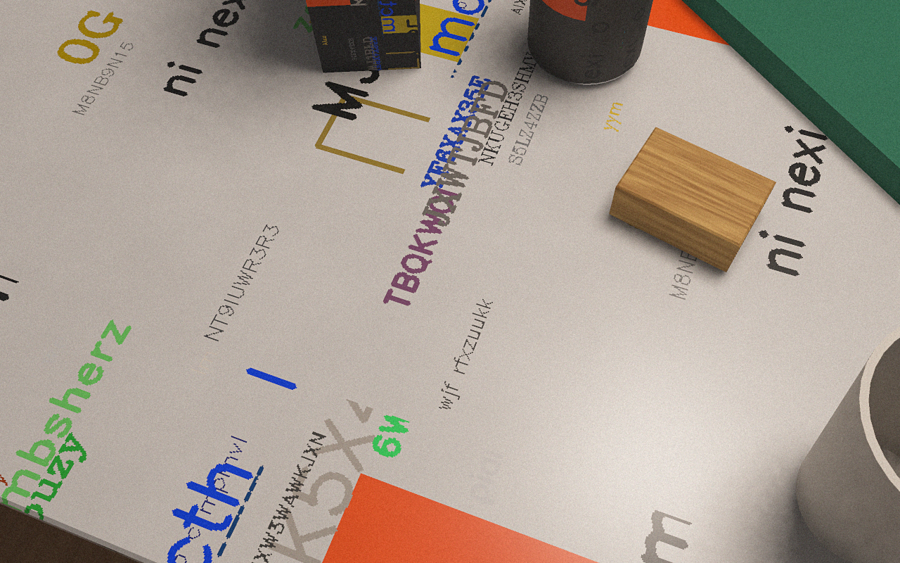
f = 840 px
As for the spot at (413, 30) and the spot at (156, 390), the farther away is the spot at (413, 30).
The distance from the block located at (690, 198) to the spot at (325, 72) is 220 millimetres.
The photo places the block located at (690, 198) at a depth of 409 millimetres.
The spot at (891, 432) appears at a camera distance of 361 millimetres.
The distance between the lens and the spot at (804, 86) is 453 millimetres.
The spot at (764, 189) lies at roughly 410 millimetres from the camera.
The depth at the spot at (325, 72) is 488 millimetres.
Measured from the camera, the spot at (354, 55) is 477 millimetres away.
